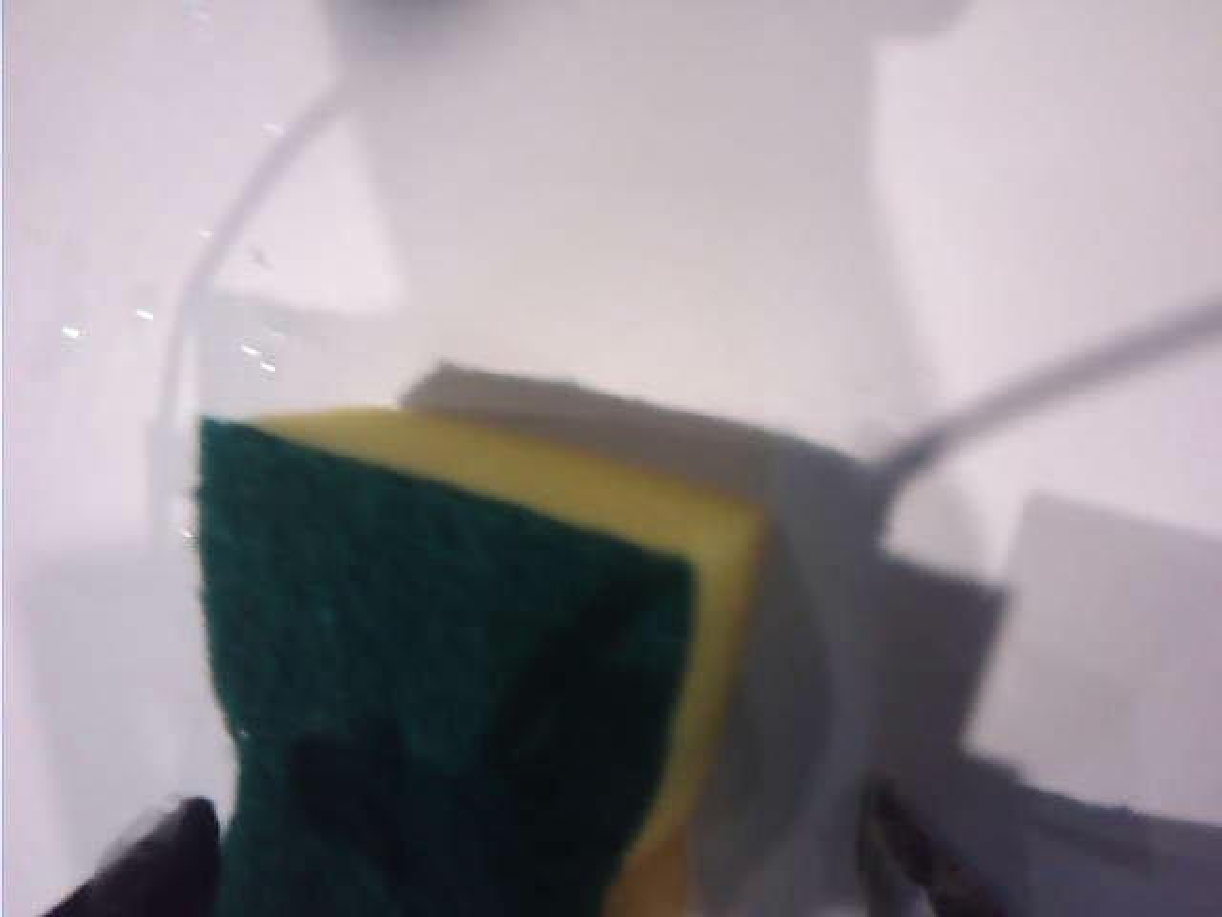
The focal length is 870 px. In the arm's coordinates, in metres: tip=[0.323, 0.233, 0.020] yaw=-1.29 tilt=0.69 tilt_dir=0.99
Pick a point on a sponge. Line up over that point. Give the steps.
Sponge: pixel (461, 650)
Where the gripper would land: (540, 794)
Offset right in the picture ~ -0.002 m
Offset up in the picture ~ 0.018 m
Picture right, in the arm's axes = (cos(yaw), sin(yaw)) = (cos(-1.29), sin(-1.29)) = (0.277, -0.961)
Picture up, in the arm's axes = (-sin(yaw), cos(yaw)) = (0.961, 0.277)
Move = offset right * picture right + offset up * picture up = -0.002 * (0.277, -0.961) + 0.018 * (0.961, 0.277) = (0.017, 0.007) m
New position = tip + move = (0.323, 0.233) + (0.017, 0.007) = (0.340, 0.240) m
Distance to move = sqrt(0.017**2 + 0.007**2) = 0.018 m
Lined up before moving (within 0.02 m)? 0.018 < 0.02, so yes
